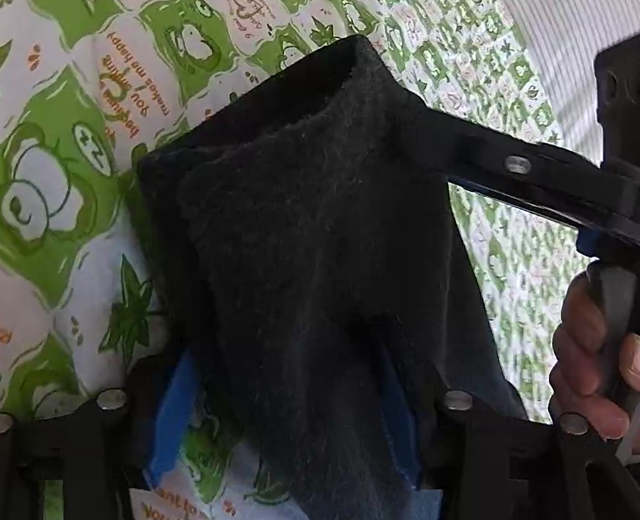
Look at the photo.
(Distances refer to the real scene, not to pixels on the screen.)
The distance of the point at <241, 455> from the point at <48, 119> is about 4.2 inches.
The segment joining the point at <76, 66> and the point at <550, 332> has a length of 21.2 inches.
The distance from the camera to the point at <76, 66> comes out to 3.5 inches.
